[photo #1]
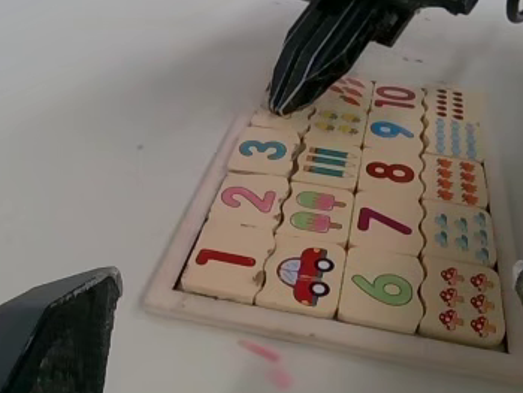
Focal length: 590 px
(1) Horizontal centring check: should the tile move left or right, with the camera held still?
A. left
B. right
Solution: A.
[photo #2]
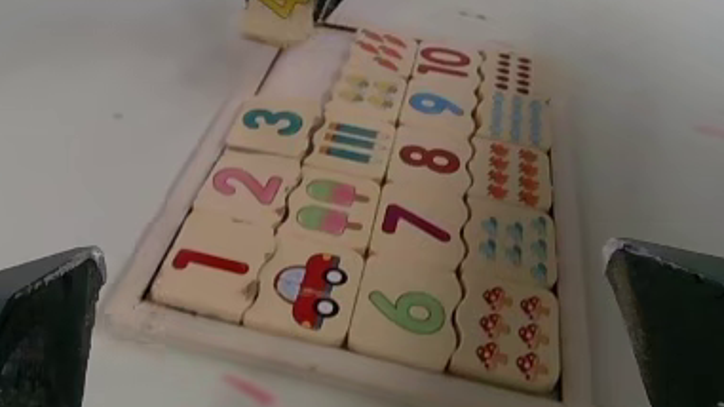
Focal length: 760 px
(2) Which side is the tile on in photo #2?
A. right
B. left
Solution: B.
